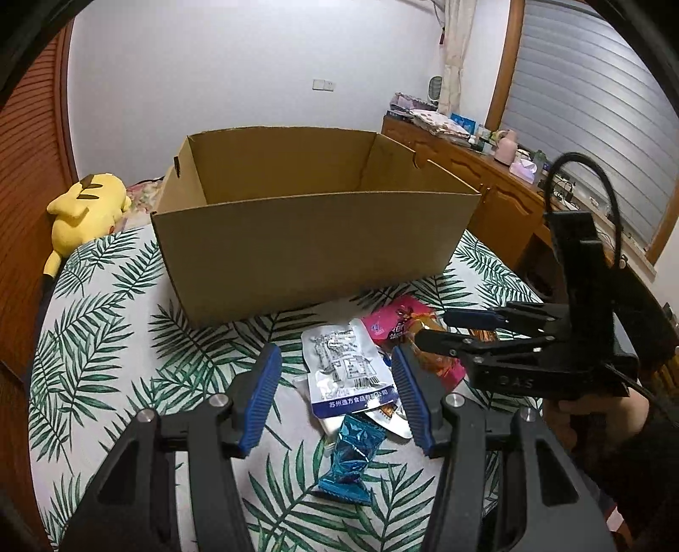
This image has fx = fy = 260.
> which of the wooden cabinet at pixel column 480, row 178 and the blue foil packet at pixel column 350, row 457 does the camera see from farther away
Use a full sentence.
Of the pair the wooden cabinet at pixel column 480, row 178 and the blue foil packet at pixel column 350, row 457, the one farther out is the wooden cabinet.
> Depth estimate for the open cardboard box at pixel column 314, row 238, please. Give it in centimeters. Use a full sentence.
The open cardboard box at pixel column 314, row 238 is at a depth of 19.5cm.
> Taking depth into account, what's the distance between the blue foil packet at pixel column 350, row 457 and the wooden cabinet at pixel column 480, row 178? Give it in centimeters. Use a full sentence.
From the blue foil packet at pixel column 350, row 457 to the wooden cabinet at pixel column 480, row 178 it is 158.9cm.
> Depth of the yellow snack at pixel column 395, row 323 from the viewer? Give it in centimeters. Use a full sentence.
Measured from the camera, the yellow snack at pixel column 395, row 323 is 25.1cm away.
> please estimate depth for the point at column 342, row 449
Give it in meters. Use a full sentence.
The distance between the lens and the point at column 342, row 449 is 0.149m.
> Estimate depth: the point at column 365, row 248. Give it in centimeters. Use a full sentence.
From the lens, the point at column 365, row 248 is about 22.8cm away.
